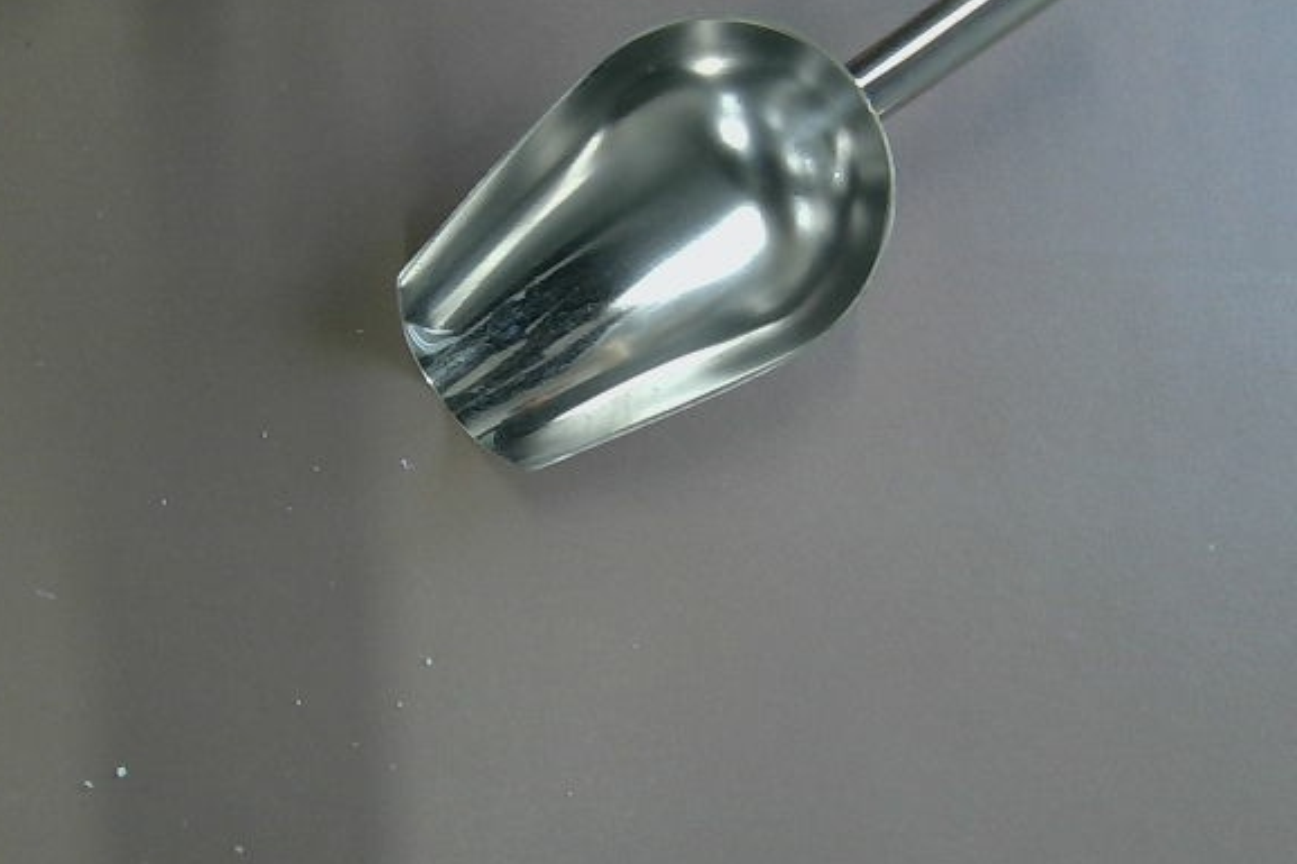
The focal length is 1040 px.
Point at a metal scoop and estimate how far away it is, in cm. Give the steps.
Position in the image: (685, 223)
Edge pixels: (689, 23), (890, 225)
Size in the image = sqrt((890 - 689)**2 + (225 - 23)**2) = 285 px
Real size ~ 7.7 cm
Distance = focal length * real size / size in the image = 1040 * 7.7 / 285 = 28.1 cm
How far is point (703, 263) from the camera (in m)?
0.295
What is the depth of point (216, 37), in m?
0.315
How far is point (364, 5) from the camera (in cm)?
31.6
